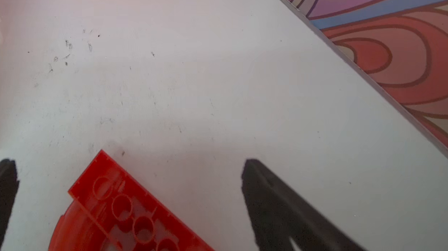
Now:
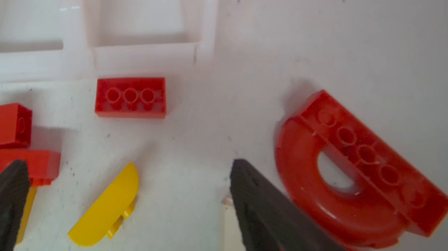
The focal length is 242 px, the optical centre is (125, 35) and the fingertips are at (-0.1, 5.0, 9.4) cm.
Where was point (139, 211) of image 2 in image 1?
out of view
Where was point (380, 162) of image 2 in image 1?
[157, 234]
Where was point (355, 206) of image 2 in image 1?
out of view
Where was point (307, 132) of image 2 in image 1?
[82, 217]
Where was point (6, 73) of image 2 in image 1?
out of view
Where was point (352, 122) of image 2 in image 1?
[130, 186]
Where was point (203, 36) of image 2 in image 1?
out of view
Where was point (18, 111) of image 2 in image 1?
out of view
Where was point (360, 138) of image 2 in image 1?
[137, 207]
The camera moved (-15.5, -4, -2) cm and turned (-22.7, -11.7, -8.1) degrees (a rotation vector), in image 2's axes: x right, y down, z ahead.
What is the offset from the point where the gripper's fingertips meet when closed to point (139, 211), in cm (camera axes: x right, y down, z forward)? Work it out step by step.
In image 1: out of view, so can't triangulate
Depth by eye ≈ 20.0 cm
Right of the camera ≈ 1.2 cm
Down from the camera ≈ 13.7 cm
Offset = (right, down, depth) - fingertips = (1.2, 13.7, 20.0) - (-0.1, 5.0, 9.4) = (1.3, 8.7, 10.6) cm
Would the fingertips close on that exact spot? no
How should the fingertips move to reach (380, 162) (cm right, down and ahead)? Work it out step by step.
In image 1: (157, 234)
Lens distortion: small
Without the rotation = (157, 234) rotated by (22.7, 11.7, 8.1) degrees = (180, 117)
Parallax in x = 180 - 380 = -200 px
Pixels from centre = 180 - 125 = 55 px
Depth = (focal length * move right - pixels from centre * move ahead) / parallax = (242 * (-15.5) - 55 * (-2)) / (-200) = (-3751 - (-110)) / (-200) = -3641 / (-200) = 18.2 cm
Right of the camera ≈ 19.3 cm
Down from the camera ≈ 9.0 cm
Offset = (right, down, depth) - fingertips = (19.3, 9.0, 18.2) - (-0.1, 5.0, 9.4) = (19.4, 4.0, 8.8) cm
Would the fingertips close on that exact spot? no
